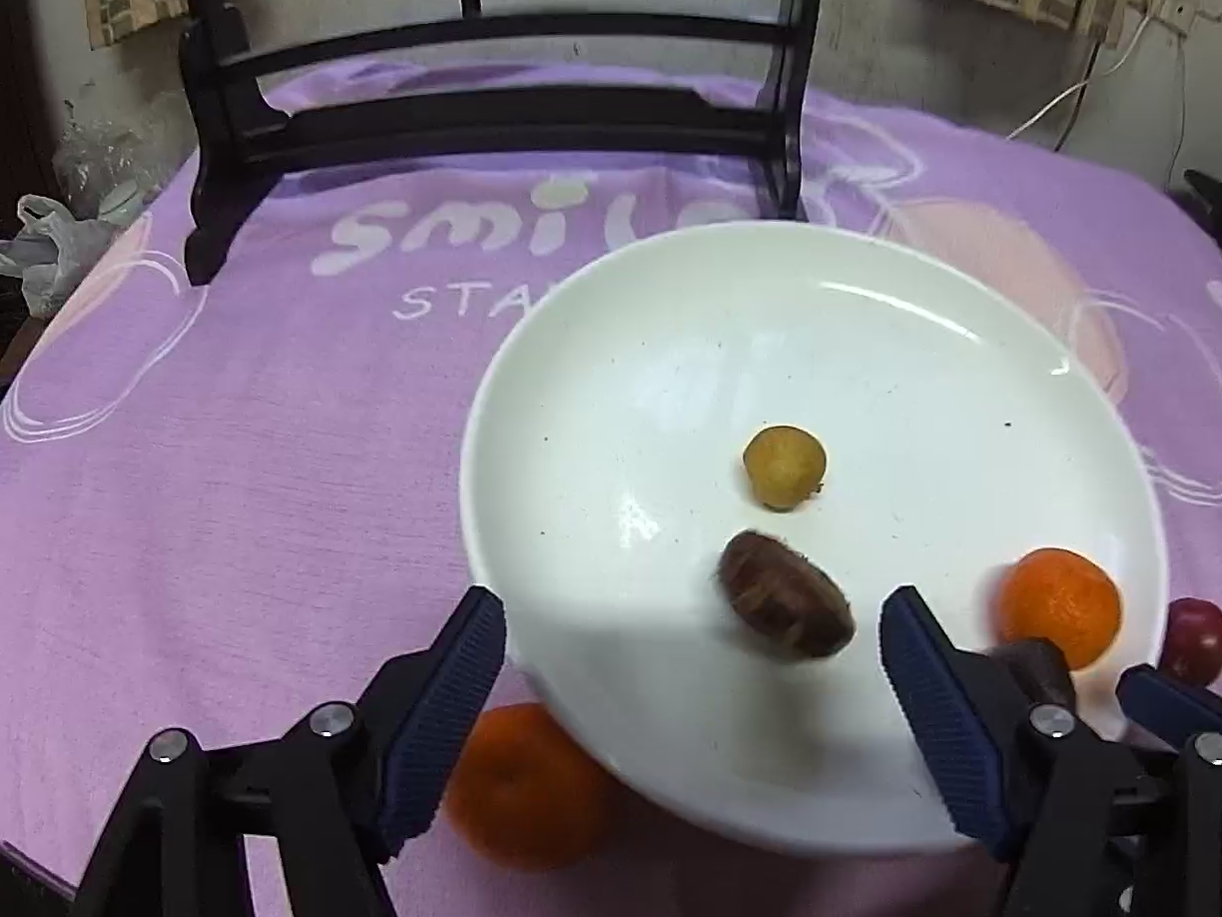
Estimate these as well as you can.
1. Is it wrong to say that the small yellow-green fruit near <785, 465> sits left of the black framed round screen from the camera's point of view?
Yes
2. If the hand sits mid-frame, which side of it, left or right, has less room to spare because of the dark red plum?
Right
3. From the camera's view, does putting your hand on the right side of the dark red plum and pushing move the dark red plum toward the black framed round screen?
Yes
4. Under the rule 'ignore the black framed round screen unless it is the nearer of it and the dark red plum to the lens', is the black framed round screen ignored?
Yes
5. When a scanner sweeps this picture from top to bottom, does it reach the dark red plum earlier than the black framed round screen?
No
